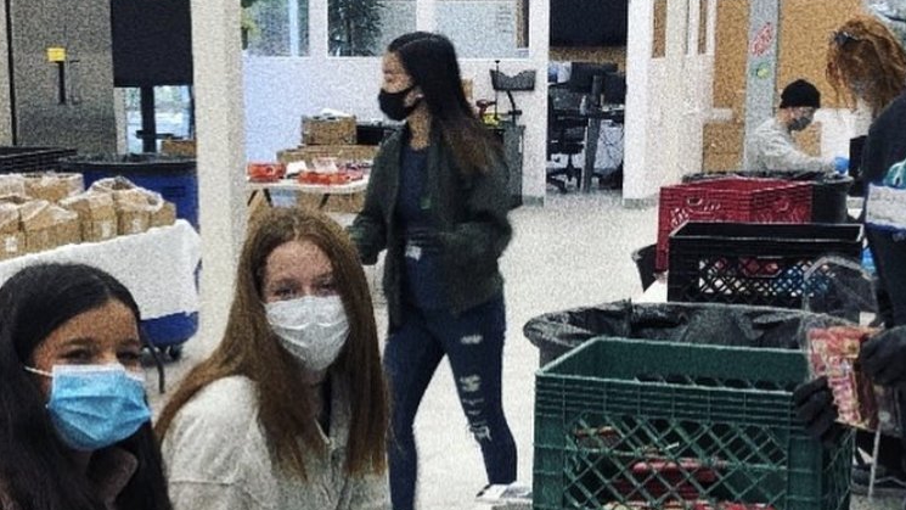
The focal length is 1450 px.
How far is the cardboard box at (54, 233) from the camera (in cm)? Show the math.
Opposite edges: (24, 241), (78, 226)
True span ≈ 21.6 cm
Span in the image = sqrt((78 - 24)^2 + (241 - 226)^2) = 56 px
Distance = focal length * true span / span in the image = 1450 * 21.6 / 56 = 559.3 cm
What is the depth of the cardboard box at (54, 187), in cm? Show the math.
Opposite edges: (24, 186), (85, 188)
True span ≈ 24.1 cm
Span in the image = sqrt((85 - 24)^2 + (188 - 186)^2) = 61 px
Distance = focal length * true span / span in the image = 1450 * 24.1 / 61 = 572.9 cm
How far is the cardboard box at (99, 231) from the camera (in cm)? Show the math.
Opposite edges: (80, 229), (117, 229)
True span ≈ 15.0 cm
Span in the image = 117 - 80 = 37 px
Distance = focal length * true span / span in the image = 1450 * 15.0 / 37 = 587.8 cm
